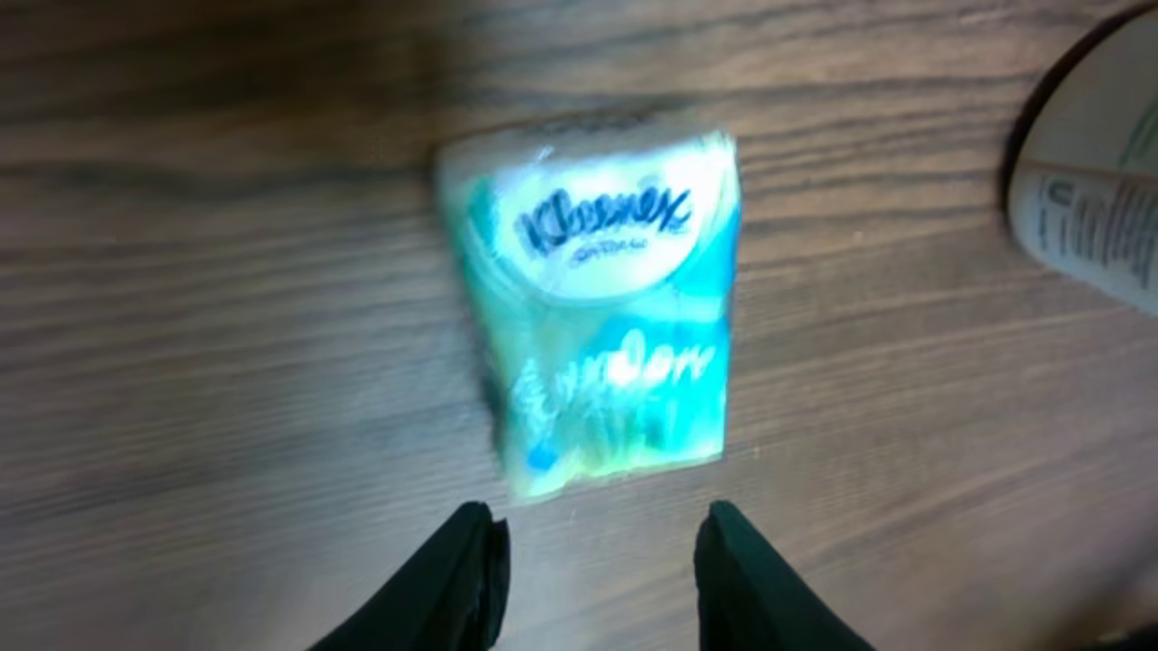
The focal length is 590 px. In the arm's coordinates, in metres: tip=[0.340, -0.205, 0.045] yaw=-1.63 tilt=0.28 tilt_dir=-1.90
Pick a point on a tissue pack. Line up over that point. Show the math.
Tissue pack: pixel (597, 308)
Where the gripper would land: (544, 438)
Error right in the image ≈ 0.010 m
Error up in the image ≈ 0.027 m
Image right, in the arm's axes = (cos(yaw), sin(yaw)) = (cos(-1.63), sin(-1.63)) = (-0.059, -0.998)
Image up, in the arm's axes = (-sin(yaw), cos(yaw)) = (0.998, -0.059)
Move = error right × image right + error up × image up = 0.010 × (-0.059, -0.998) + 0.027 × (0.998, -0.059) = (0.026, -0.012) m
New position = tip + move = (0.340, -0.205) + (0.026, -0.012) = (0.366, -0.217) m
Distance to move = √(0.026² + (-0.012)²) = 0.029 m
Already lined up (within 0.02 m)? 0.029 ≥ 0.02, so no
